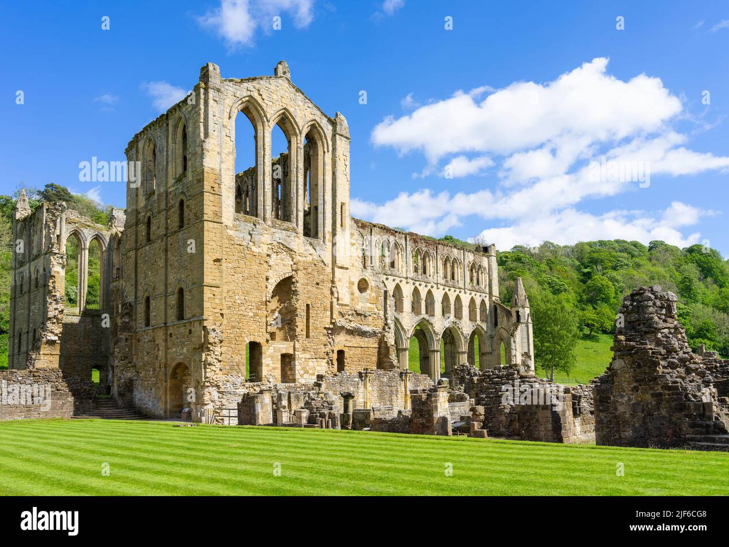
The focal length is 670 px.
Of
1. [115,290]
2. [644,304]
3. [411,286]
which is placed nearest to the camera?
[644,304]

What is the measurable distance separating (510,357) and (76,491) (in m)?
47.6

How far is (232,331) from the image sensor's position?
28883 millimetres

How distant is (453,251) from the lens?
55.1 metres

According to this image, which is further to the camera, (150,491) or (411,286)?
(411,286)

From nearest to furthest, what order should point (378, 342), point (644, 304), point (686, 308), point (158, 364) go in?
point (644, 304)
point (158, 364)
point (378, 342)
point (686, 308)

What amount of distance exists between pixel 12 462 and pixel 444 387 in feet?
35.4

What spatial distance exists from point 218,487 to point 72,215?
3973 centimetres

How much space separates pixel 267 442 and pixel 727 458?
8.88 meters

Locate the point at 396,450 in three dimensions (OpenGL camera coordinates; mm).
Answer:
(604, -3329, -12610)

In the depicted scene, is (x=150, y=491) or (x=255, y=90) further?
(x=255, y=90)

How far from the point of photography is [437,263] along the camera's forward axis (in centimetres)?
5313

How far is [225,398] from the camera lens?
1087 inches

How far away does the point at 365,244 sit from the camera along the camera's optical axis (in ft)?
149

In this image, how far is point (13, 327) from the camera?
45188 mm

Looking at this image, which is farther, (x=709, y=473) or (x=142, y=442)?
(x=142, y=442)

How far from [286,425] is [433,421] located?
5660 millimetres

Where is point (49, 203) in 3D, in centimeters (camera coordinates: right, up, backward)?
(-1979, 440, -4194)

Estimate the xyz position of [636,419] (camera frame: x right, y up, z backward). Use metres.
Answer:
(5.53, -2.98, -13.62)

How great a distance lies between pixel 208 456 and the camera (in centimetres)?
1178

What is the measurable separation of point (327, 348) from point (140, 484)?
24218 mm

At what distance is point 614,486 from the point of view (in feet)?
26.7

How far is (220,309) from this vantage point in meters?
28.5
